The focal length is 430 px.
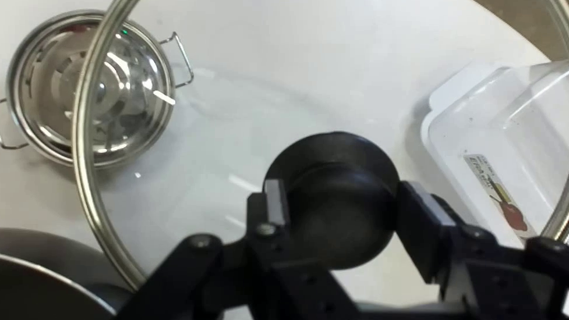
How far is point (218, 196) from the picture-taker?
0.315 m

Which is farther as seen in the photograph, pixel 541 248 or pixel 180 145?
pixel 180 145

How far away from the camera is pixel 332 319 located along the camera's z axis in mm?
85

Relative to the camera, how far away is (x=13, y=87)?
0.852ft

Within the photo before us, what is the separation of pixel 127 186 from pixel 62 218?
0.162 ft

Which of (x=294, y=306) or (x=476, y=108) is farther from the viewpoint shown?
(x=476, y=108)

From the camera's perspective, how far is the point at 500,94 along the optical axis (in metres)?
0.350

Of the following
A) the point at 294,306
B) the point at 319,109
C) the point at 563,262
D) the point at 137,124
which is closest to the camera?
the point at 294,306

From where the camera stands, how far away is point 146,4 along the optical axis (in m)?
0.310

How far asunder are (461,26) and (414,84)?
0.062 metres

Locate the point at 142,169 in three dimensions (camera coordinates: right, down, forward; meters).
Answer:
(-0.103, 0.007, 0.305)

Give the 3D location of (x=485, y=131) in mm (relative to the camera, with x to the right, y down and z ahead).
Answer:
(158, -22, 348)

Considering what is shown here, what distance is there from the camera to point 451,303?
0.349ft

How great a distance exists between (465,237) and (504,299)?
0.034 m

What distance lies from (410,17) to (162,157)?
8.79 inches

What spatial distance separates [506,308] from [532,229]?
0.951 feet

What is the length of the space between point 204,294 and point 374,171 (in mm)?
90

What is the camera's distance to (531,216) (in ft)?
1.140

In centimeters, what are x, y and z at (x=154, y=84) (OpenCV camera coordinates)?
(-9.1, -5.2, 29.2)

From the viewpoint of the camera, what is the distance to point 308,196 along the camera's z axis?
15.9 cm

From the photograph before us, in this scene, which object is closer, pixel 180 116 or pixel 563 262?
pixel 563 262

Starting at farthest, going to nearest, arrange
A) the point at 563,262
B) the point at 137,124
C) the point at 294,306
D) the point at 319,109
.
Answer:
the point at 319,109 > the point at 137,124 > the point at 563,262 > the point at 294,306

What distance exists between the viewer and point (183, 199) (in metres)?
0.310
